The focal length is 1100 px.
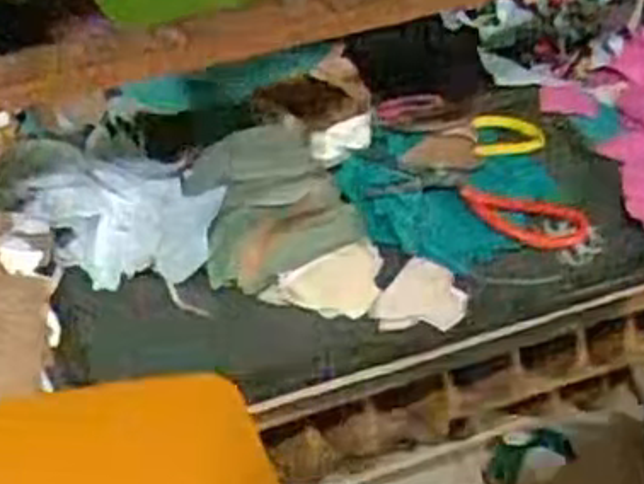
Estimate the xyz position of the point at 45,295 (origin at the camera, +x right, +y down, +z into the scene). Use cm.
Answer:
(-22.8, 4.4, 89.9)

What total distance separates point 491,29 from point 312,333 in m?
0.421

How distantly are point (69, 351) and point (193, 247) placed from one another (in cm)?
13.2

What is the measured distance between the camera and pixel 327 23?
0.791m

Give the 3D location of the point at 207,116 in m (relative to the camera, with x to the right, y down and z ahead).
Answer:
(-0.116, -0.127, 1.100)

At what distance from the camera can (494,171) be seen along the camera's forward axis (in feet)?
3.270

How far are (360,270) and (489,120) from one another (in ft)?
0.719

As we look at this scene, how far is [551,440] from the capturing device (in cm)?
154.6

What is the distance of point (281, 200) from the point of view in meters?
0.922

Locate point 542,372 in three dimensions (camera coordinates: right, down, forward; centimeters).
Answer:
(22.2, 13.0, 115.6)

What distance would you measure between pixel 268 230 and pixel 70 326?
0.179 metres

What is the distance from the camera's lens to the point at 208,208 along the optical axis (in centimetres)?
92.8

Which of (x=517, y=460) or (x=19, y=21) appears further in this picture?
(x=517, y=460)

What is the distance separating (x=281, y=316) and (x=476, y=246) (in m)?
0.183

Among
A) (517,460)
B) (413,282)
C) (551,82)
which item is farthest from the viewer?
(517,460)

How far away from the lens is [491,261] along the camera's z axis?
0.944m

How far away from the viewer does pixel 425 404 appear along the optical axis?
1.131 meters

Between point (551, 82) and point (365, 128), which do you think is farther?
point (551, 82)

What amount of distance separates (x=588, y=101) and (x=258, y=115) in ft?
1.071

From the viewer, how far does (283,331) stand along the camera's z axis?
88.2 centimetres

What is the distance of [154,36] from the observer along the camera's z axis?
29.40 inches

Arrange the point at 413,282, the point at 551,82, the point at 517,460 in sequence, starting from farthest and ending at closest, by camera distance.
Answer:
the point at 517,460
the point at 551,82
the point at 413,282
